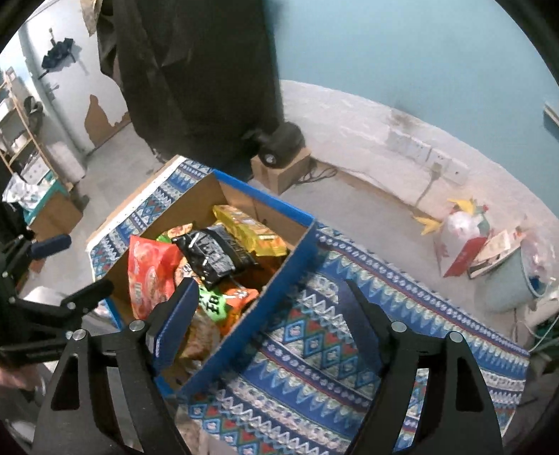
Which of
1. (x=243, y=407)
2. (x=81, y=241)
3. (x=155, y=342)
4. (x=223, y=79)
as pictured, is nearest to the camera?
(x=155, y=342)

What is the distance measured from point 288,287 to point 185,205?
22.9 cm

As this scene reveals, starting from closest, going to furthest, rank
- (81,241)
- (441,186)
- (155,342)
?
(155,342)
(441,186)
(81,241)

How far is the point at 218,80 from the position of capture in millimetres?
593

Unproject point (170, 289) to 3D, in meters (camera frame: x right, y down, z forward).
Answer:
(-0.158, 0.091, 0.282)

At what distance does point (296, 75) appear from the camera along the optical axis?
73.8cm

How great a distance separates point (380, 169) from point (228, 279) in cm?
81.2

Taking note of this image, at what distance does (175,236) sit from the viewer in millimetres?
333

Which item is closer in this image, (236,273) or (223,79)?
(236,273)

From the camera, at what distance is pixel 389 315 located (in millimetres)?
313

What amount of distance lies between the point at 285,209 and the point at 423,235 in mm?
762

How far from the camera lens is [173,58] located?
1.420ft

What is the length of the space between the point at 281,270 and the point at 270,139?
2.465 feet

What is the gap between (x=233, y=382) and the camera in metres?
0.261

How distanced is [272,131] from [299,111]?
0.527 feet

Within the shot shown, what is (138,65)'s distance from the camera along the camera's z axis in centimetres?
44.1

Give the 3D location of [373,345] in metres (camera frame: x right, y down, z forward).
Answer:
(0.036, 0.044, 0.068)

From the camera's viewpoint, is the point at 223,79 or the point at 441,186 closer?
the point at 223,79

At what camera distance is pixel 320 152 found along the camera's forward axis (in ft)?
3.256

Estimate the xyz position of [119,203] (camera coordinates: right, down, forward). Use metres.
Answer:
(-0.996, -0.145, 1.096)

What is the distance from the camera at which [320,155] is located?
1.008m

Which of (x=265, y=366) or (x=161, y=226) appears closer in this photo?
(x=265, y=366)

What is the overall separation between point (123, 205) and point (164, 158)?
0.811 metres
